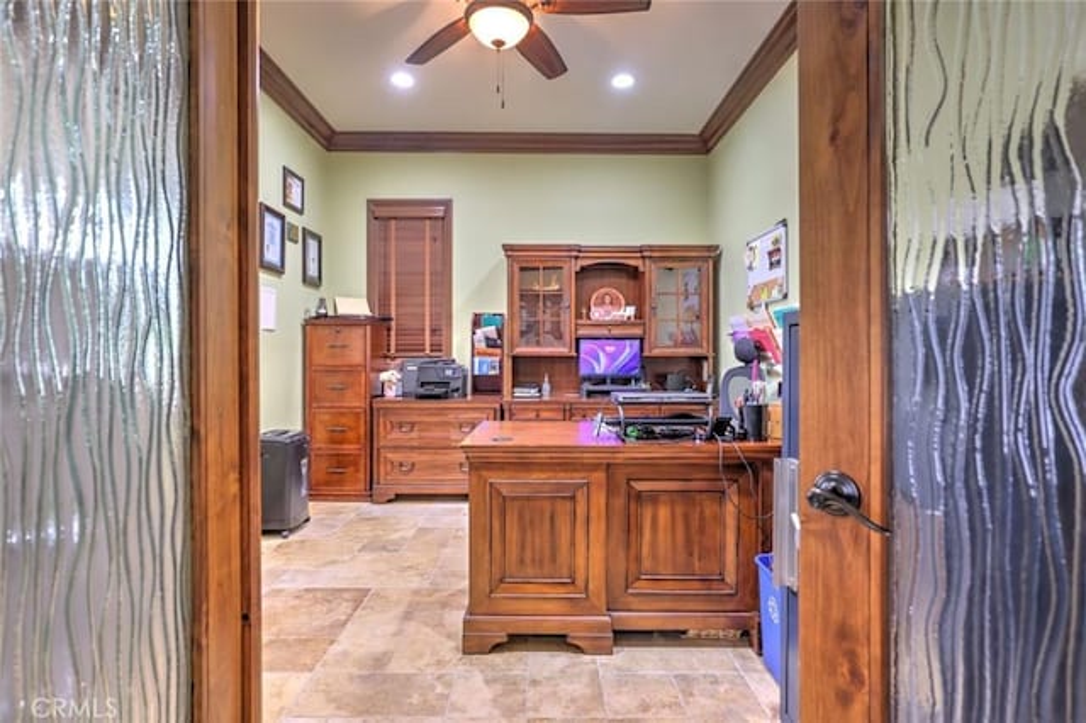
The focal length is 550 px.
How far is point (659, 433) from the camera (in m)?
2.480
